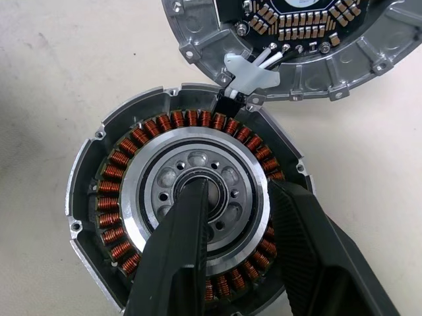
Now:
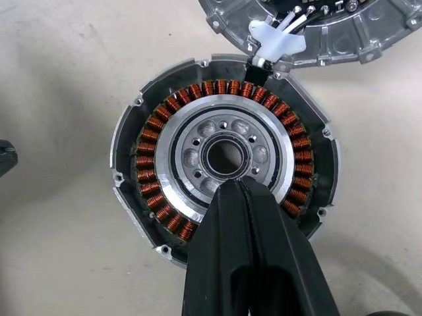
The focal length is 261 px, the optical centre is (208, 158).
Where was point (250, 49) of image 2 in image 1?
[223, 81]
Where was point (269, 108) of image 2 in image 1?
[242, 141]
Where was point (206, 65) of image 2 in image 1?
[175, 94]
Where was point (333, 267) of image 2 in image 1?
hidden
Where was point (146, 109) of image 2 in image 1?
[108, 142]
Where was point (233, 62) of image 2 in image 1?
[204, 91]
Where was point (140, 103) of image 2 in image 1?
[102, 136]
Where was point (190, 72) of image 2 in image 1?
[156, 100]
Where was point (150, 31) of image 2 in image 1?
[110, 49]
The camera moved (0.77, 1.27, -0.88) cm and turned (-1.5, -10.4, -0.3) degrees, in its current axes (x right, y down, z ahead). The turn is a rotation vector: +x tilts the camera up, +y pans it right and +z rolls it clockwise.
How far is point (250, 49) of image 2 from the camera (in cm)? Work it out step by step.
Same point in image 1: (223, 81)
Lens distortion: small
With the camera's turn undone = (223, 81) rotated by (1.5, 10.4, 0.3) degrees = (272, 71)
Disparity in x = 272 − 250 = 22 px
Pixels from centre = 272 − 208 = 64 px
Depth = (focal length × move right − pixels from centre × move ahead) / disparity = (261 × 0.77 − 64 × (-0.88)) / 22 = (200.97 − (-56.32)) / 22 = 257.29 / 22 = 11.7 cm
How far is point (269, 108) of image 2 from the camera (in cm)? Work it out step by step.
Same point in image 1: (242, 141)
Lens distortion: small
With the camera's turn undone = (242, 141) rotated by (1.5, 10.4, 0.3) degrees = (292, 134)
Disparity in y = 134 − 108 = 26 px
Pixels from centre = 134 − 158 = -24 px
Depth = (focal length × move down − pixels from centre × move ahead) / disparity = (261 × 1.27 − (-24) × (-0.88)) / 26 = (331.47 − 21.12) / 26 = 310.35 / 26 = 11.9 cm
